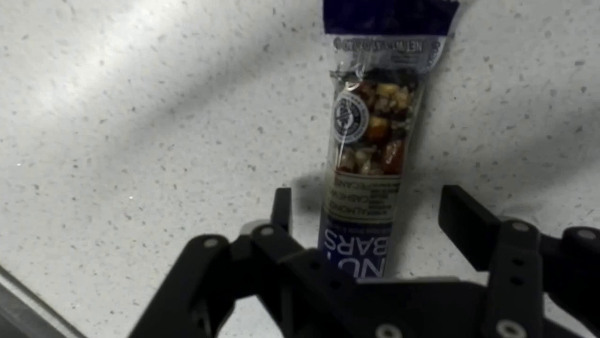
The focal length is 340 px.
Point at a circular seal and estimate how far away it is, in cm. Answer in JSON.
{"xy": [350, 111], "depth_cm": 13.1}
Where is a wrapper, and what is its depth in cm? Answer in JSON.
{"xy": [388, 33], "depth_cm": 12.5}
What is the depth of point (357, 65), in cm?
12.5
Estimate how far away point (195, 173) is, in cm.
17.4
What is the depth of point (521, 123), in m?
0.144
